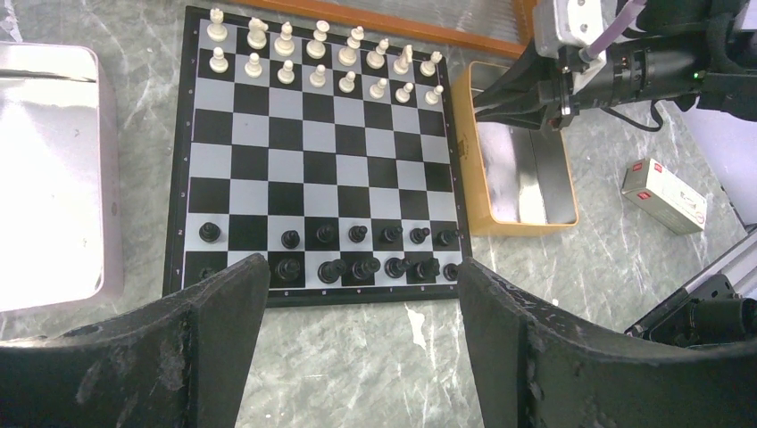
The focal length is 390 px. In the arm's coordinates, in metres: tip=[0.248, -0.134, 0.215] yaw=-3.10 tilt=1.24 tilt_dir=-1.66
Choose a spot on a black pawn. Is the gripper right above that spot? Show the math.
Black pawn: at (209, 229)
Going straight down, the gripper lands at: (289, 307)
Offset right in the picture ~ -0.069 m
Offset up in the picture ~ 0.057 m
Picture right, in the arm's axes = (cos(yaw), sin(yaw)) = (cos(-3.10), sin(-3.10)) = (-0.999, -0.042)
Picture up, in the arm's axes = (-sin(yaw), cos(yaw)) = (0.042, -0.999)
Move = offset right * picture right + offset up * picture up = -0.069 * (-0.999, -0.042) + 0.057 * (0.042, -0.999) = (0.071, -0.054) m
Target = tip + move = (0.248, -0.134) + (0.071, -0.054) = (0.319, -0.188) m
Length of the move = sqrt(0.071**2 + (-0.054)**2) = 0.089 m
Lined up (within 0.02 m)? 0.089 >= 0.02, so no
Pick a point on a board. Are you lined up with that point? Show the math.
Board: at (301, 156)
Going straight down, the gripper lands at: (289, 307)
Offset right in the picture ~ 0.000 m
Offset up in the picture ~ 0.137 m
Picture right, in the arm's axes = (cos(yaw), sin(yaw)) = (cos(-3.10), sin(-3.10)) = (-0.999, -0.042)
Picture up, in the arm's axes = (-sin(yaw), cos(yaw)) = (0.042, -0.999)
Move = offset right * picture right + offset up * picture up = 0.000 * (-0.999, -0.042) + 0.137 * (0.042, -0.999) = (0.006, -0.137) m
Target = tip + move = (0.248, -0.134) + (0.006, -0.137) = (0.254, -0.271) m
Length of the move = sqrt(0.006**2 + (-0.137)**2) = 0.137 m
Lined up (within 0.02 m)? 0.137 >= 0.02, so no
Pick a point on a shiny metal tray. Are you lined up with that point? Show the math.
Shiny metal tray: at (59, 143)
Going straight down, the gripper lands at: (289, 307)
Offset right in the picture ~ -0.192 m
Offset up in the picture ~ 0.121 m
Picture right, in the arm's axes = (cos(yaw), sin(yaw)) = (cos(-3.10), sin(-3.10)) = (-0.999, -0.042)
Picture up, in the arm's axes = (-sin(yaw), cos(yaw)) = (0.042, -0.999)
Move = offset right * picture right + offset up * picture up = -0.192 * (-0.999, -0.042) + 0.121 * (0.042, -0.999) = (0.197, -0.113) m
Target = tip + move = (0.248, -0.134) + (0.197, -0.113) = (0.445, -0.247) m
Length of the move = sqrt(0.197**2 + (-0.113)**2) = 0.227 m
Lined up (within 0.02 m)? 0.227 >= 0.02, so no
